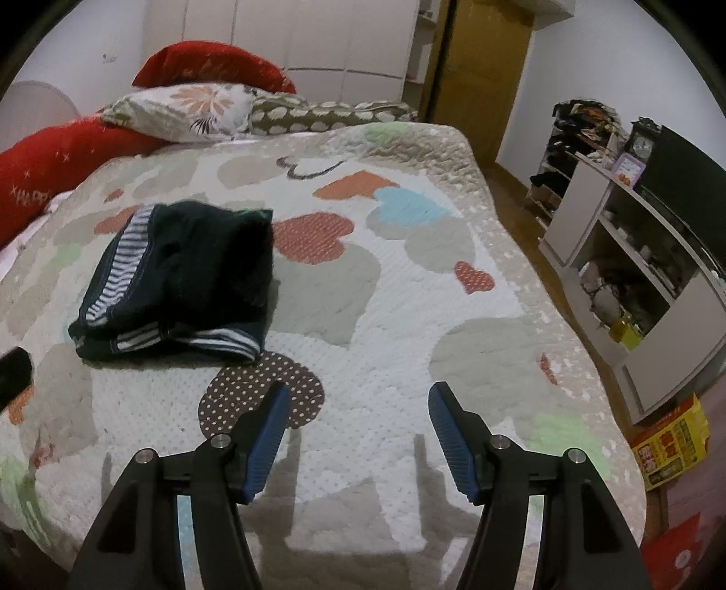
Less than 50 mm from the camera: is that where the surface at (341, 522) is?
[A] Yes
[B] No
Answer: [B]
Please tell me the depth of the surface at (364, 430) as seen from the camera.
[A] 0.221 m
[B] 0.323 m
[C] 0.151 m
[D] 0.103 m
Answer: [C]
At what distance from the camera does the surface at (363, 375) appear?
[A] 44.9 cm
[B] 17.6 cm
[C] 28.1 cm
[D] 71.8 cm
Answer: [B]
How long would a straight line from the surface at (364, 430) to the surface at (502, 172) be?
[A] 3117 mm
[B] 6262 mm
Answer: [A]
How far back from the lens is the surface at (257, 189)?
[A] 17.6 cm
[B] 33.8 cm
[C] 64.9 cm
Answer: [B]
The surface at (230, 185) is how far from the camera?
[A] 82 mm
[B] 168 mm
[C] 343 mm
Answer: [C]
